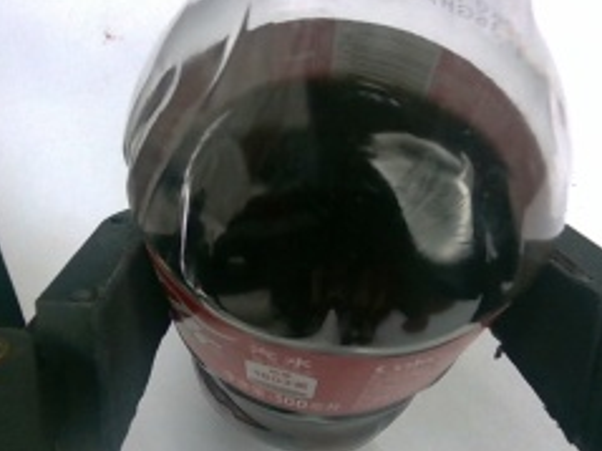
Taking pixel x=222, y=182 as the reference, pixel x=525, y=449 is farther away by 110 mm.
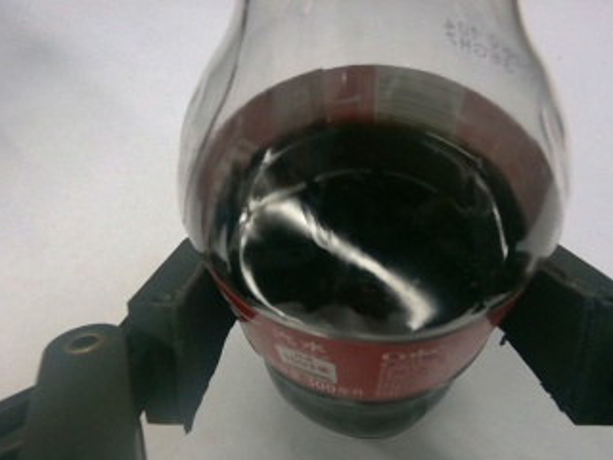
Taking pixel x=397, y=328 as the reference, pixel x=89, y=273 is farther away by 121 mm.
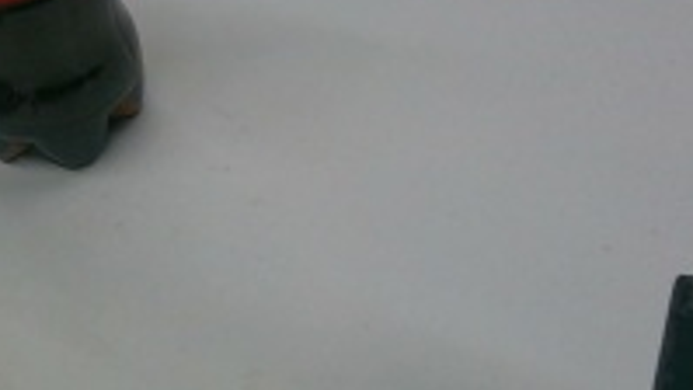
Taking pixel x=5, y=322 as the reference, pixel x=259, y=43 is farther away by 91 mm.
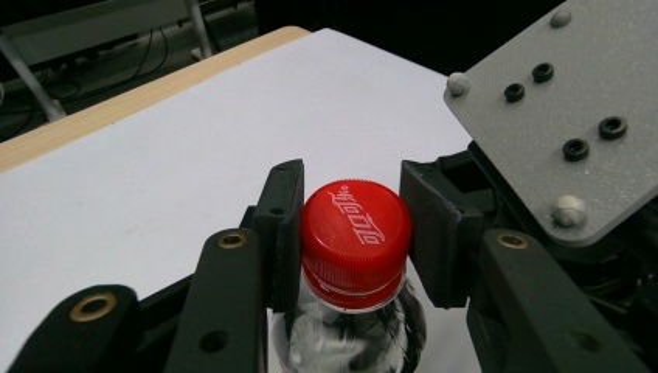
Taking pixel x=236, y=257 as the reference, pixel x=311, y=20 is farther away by 1112 mm.
